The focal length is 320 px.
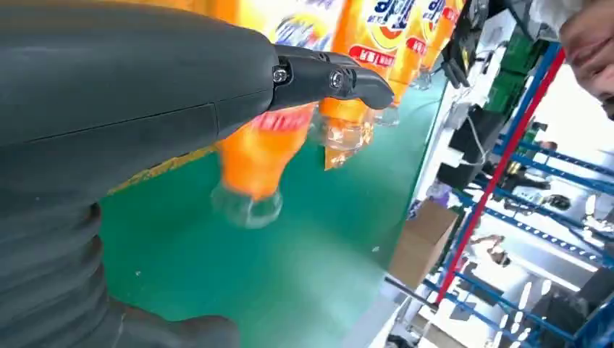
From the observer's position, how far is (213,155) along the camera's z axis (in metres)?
0.30

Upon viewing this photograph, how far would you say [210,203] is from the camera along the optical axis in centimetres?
31.8

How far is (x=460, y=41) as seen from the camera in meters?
0.48

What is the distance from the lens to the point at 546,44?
6.061ft
